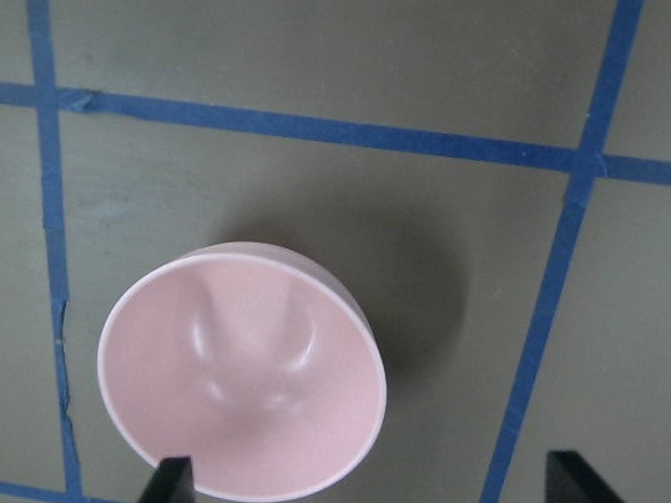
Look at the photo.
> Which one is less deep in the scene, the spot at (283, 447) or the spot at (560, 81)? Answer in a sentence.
I'd say the spot at (560, 81).
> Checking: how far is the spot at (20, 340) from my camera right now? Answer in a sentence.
It's roughly 30.3 centimeters from the lens.
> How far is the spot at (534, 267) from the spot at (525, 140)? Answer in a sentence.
My estimate is 5.8 centimeters.
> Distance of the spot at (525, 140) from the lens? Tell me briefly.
Estimated at 24.3 centimeters.
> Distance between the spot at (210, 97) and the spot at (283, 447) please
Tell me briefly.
roughly 16.2 centimeters
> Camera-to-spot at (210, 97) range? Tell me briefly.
Estimated at 24.8 centimeters.
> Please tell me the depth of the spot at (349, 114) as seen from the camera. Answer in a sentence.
The depth is 24.5 centimeters.
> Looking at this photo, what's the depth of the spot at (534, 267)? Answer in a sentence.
I'd say 26.3 centimeters.
